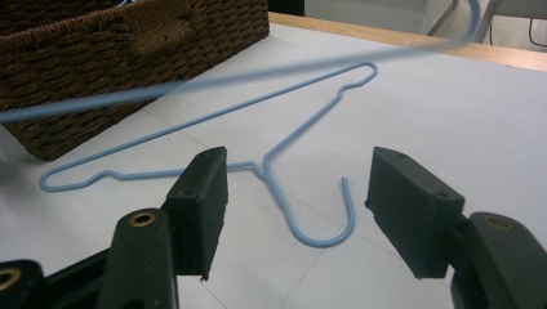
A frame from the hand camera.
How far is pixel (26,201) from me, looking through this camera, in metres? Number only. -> 0.258
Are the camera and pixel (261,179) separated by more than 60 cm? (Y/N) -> N.
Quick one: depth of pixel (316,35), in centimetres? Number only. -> 45.5
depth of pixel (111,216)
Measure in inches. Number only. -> 9.2
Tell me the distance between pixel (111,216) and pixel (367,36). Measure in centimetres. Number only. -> 45.6
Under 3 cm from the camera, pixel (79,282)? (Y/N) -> N.
